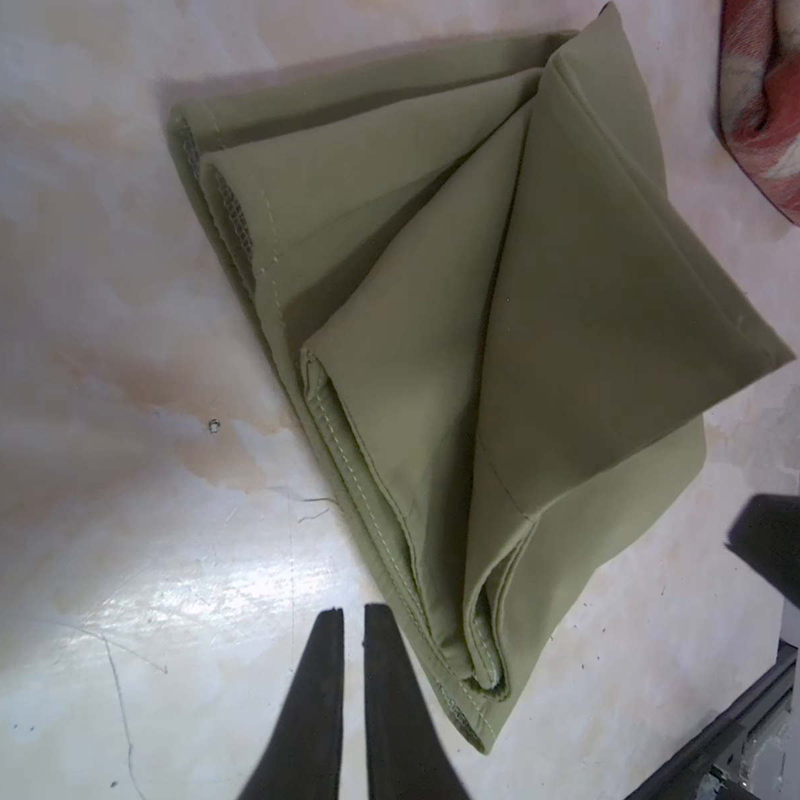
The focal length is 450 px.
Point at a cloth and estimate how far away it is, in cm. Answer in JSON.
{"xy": [506, 326], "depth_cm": 14.9}
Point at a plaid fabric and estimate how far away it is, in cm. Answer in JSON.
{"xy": [799, 48], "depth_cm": 27.9}
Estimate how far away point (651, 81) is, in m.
0.255
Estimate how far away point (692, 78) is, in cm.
28.4
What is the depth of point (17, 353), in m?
0.101
